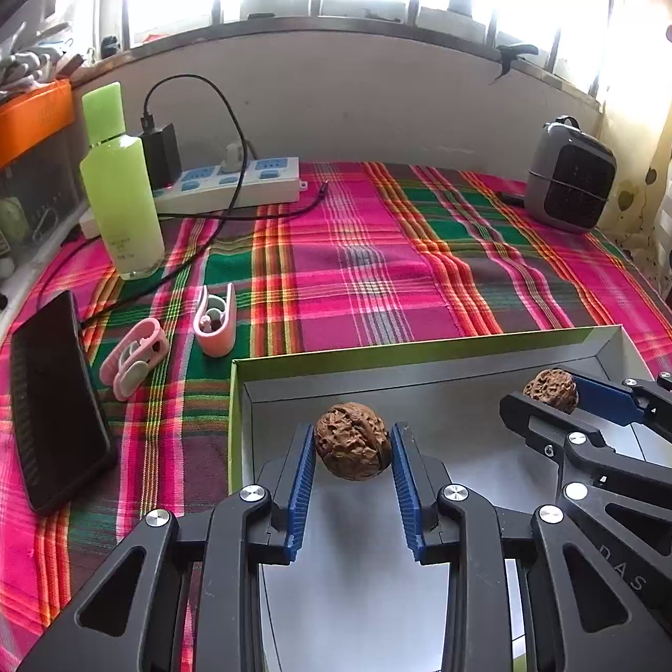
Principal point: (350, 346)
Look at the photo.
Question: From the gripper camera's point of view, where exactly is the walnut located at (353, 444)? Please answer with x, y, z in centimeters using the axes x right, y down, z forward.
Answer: [0.0, 3.1, 10.4]

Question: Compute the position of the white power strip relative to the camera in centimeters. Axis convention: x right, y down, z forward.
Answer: [-7.5, -16.2, 26.4]

